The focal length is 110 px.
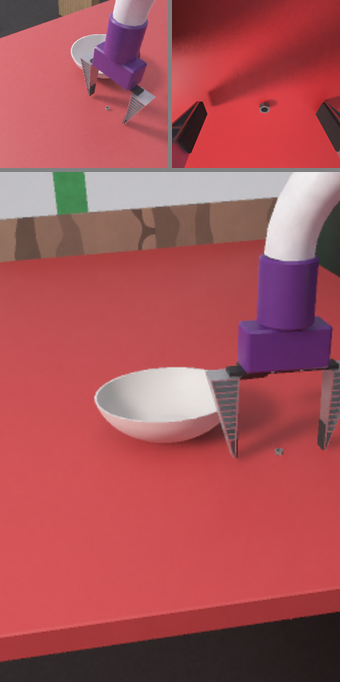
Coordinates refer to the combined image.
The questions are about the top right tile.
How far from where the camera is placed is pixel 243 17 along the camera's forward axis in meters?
0.06

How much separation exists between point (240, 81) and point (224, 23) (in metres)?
0.04

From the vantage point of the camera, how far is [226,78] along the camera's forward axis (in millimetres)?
88

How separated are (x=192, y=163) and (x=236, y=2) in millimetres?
275

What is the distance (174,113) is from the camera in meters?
0.12

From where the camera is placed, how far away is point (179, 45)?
0.07 metres

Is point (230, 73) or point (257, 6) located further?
point (230, 73)

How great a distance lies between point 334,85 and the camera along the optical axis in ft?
0.29

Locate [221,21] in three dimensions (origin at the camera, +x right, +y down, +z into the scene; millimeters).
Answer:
(-20, -37, 63)

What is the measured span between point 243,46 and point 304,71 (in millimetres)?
50

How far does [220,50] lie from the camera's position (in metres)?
0.07

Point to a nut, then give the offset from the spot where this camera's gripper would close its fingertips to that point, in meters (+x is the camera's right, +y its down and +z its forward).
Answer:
(264,109), offset (0.002, 0.002, 0.004)

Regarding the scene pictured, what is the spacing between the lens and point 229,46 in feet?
0.23

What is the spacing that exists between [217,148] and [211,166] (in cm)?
8.7

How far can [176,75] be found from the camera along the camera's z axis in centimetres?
8.7

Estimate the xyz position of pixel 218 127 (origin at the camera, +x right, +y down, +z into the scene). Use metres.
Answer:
(-0.046, 0.053, 0.131)
